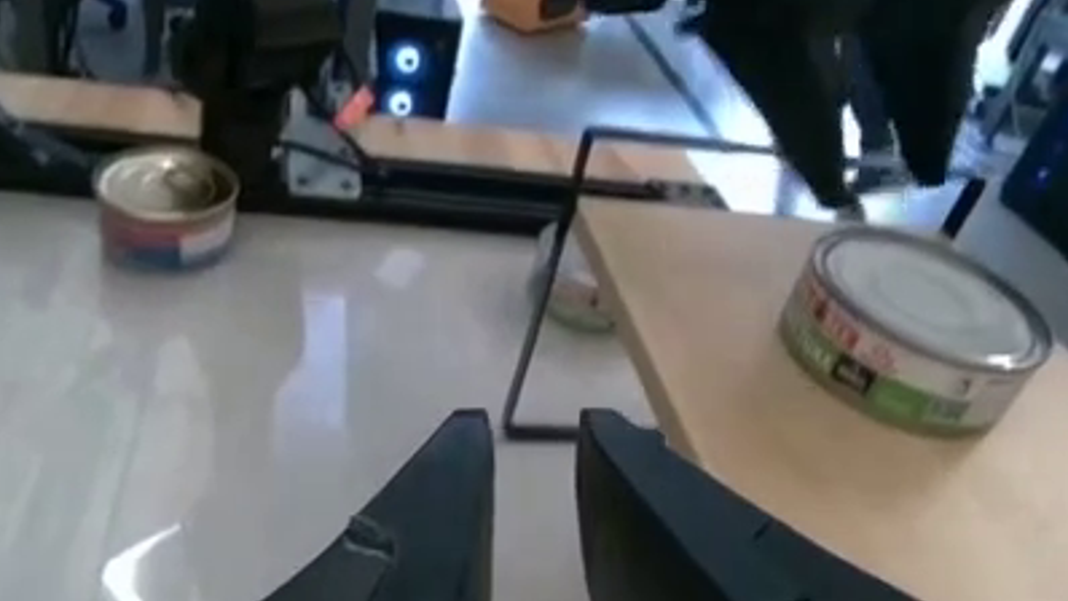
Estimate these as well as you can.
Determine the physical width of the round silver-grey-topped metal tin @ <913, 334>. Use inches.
3.2
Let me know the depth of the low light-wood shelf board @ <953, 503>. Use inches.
11.1
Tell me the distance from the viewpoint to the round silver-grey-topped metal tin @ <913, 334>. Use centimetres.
28.8
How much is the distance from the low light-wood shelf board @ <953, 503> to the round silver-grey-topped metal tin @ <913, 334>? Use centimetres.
5.5
